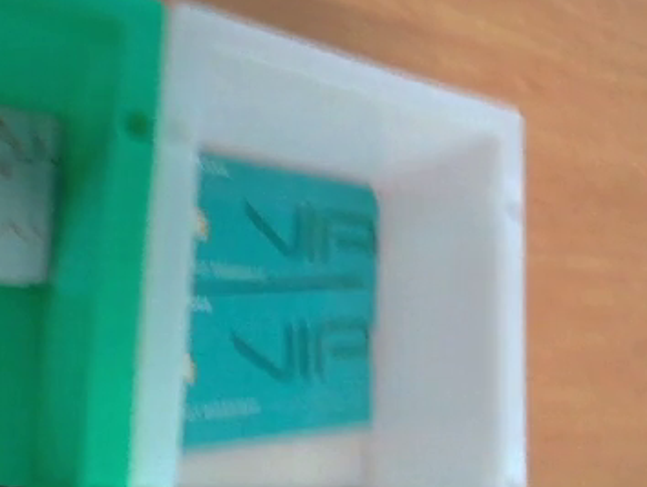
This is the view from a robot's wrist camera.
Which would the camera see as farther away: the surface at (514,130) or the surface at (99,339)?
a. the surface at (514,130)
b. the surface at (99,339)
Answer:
a.
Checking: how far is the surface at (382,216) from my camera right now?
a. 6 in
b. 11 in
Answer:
b.
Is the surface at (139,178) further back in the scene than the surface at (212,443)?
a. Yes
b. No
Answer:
b.
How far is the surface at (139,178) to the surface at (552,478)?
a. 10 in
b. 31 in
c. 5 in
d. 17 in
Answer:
a.
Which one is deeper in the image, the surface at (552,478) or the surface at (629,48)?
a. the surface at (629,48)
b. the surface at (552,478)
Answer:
a.
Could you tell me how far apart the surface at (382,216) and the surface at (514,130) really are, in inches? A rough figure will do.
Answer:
3 in
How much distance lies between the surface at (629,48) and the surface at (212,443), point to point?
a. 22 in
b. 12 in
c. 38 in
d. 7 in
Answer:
b.
